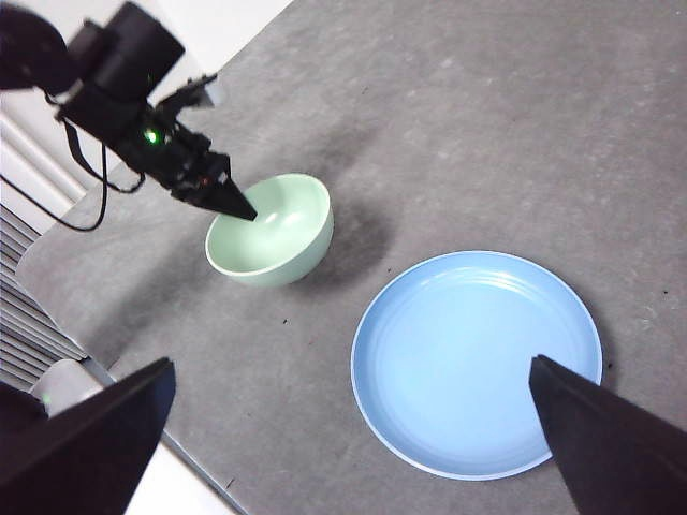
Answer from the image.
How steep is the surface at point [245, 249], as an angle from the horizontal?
46 deg

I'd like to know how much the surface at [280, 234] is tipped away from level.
19 deg

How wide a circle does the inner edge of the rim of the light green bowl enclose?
13 centimeters

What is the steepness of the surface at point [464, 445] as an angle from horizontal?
3 deg

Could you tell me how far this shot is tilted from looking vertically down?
41 deg

